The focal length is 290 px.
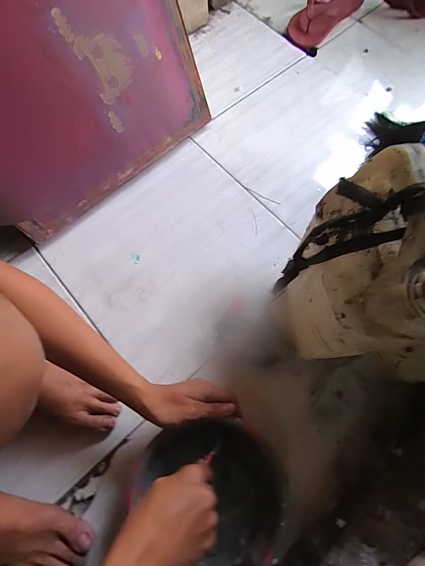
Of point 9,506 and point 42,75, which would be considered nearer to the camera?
point 9,506

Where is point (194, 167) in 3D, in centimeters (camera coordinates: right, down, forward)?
(-3.8, -25.2, 63.7)

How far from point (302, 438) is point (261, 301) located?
229mm

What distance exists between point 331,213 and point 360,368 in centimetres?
31.8

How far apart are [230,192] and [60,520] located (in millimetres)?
613

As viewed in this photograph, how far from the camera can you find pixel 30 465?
46.7 centimetres

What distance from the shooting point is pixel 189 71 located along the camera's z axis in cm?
56.2

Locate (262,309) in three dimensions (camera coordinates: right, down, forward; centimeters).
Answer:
(9.1, 4.7, 52.7)

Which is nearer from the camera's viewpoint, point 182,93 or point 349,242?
point 349,242

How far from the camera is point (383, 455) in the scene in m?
0.42

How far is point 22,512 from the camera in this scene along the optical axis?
42.7cm

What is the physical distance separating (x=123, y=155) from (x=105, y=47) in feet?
0.56

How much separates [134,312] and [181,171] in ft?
1.04

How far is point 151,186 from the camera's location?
2.046 ft

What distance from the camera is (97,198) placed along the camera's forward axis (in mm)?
590

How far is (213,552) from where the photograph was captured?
414 millimetres

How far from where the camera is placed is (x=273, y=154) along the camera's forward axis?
0.64 m

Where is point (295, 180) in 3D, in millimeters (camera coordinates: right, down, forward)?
(179, -220, 618)

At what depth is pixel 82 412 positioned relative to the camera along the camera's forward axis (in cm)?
47.8

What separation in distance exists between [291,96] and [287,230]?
0.36 meters

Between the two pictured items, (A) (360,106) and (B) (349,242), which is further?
(A) (360,106)

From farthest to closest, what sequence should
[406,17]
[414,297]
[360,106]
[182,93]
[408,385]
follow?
[406,17], [360,106], [182,93], [408,385], [414,297]

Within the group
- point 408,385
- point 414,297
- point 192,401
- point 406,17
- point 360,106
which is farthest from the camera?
point 406,17
